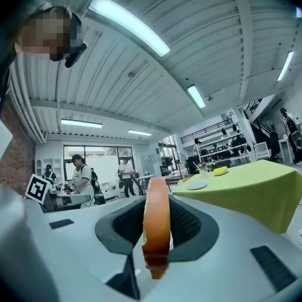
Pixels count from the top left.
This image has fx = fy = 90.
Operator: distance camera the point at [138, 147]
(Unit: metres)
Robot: Around 5.316 metres.
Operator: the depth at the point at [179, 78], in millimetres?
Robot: 1783 millimetres.
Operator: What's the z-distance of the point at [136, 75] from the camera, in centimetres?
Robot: I'd estimate 156.7 centimetres.
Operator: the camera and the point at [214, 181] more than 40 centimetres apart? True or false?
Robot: True.
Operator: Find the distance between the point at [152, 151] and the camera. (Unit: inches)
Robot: Its depth is about 225.7 inches.
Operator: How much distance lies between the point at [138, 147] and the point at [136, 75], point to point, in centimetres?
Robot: Estimated: 402.0 centimetres.
